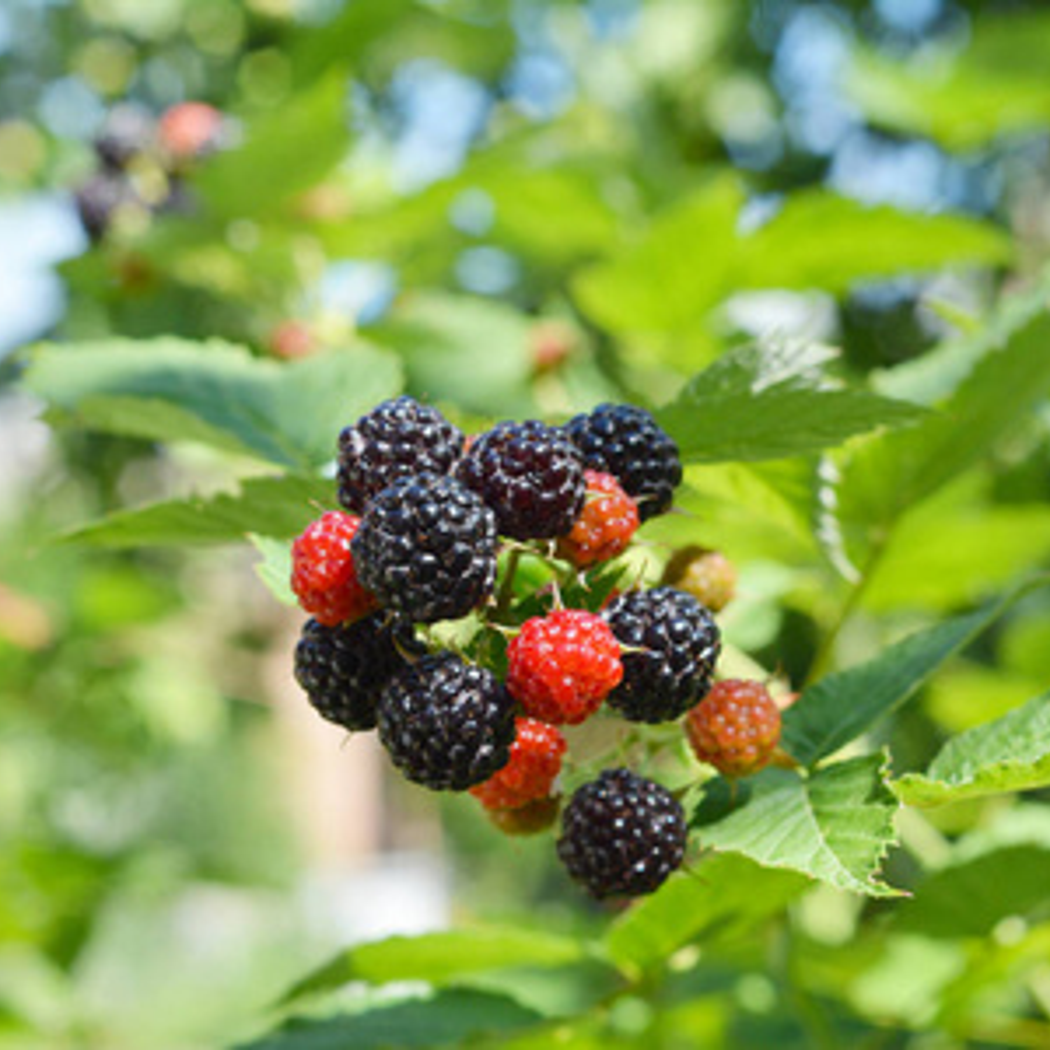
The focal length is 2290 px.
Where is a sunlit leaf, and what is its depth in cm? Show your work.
Pixel: (211, 393)
Edges: (26, 379), (393, 393)
Size in the image = √((393 − 26)² + (393 − 379)²) = 367 px
Real size ≈ 4.5 cm
Depth = focal length × real size ÷ size in the image = 2290 × 4.5 ÷ 367 = 28.1 cm
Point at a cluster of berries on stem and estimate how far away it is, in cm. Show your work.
Pixel: (523, 628)
Edges: (351, 425), (684, 852)
Size in the image = √((684 − 351)² + (852 − 425)²) = 541 px
Real size ≈ 5.3 cm
Depth = focal length × real size ÷ size in the image = 2290 × 5.3 ÷ 541 = 22.4 cm
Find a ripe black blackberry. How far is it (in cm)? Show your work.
Pixel: (428, 547)
Edges: (390, 488), (463, 614)
Size in the image = √((463 − 390)² + (614 − 488)²) = 146 px
Real size ≈ 1.4 cm
Depth = focal length × real size ÷ size in the image = 2290 × 1.4 ÷ 146 = 22.0 cm
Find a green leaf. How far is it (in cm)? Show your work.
Pixel: (764, 257)
Edges: (575, 285), (995, 229)
Size in the image = √((995 − 575)² + (285 − 229)²) = 424 px
Real size ≈ 7.0 cm
Depth = focal length × real size ÷ size in the image = 2290 × 7.0 ÷ 424 = 37.8 cm
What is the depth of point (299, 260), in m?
0.417
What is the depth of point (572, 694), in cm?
21.6
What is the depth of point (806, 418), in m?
0.235
